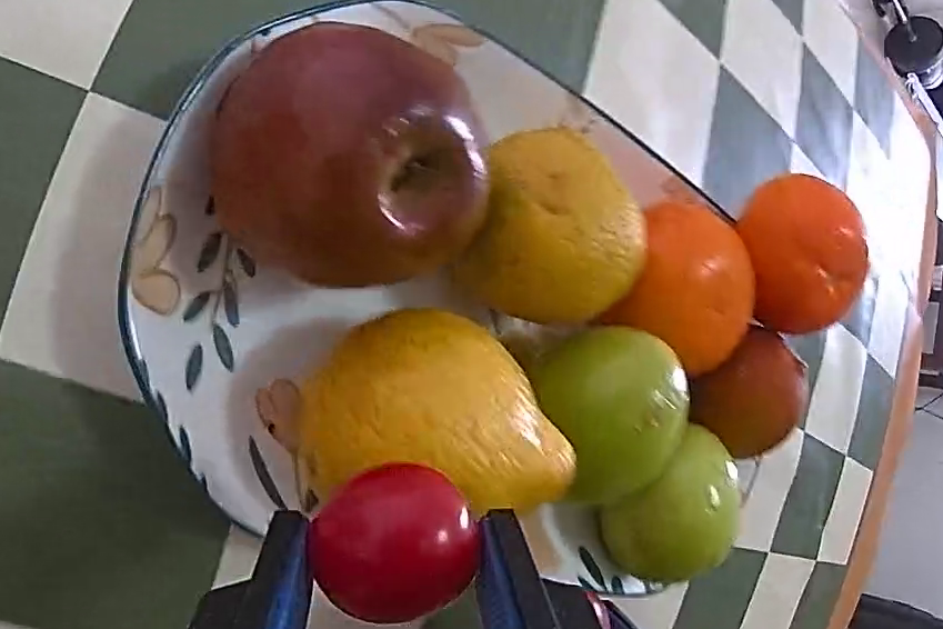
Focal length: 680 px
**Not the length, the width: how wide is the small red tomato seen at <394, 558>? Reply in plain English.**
Something like 1.2in.

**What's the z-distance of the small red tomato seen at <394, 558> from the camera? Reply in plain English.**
Somewhere near 4.4in.

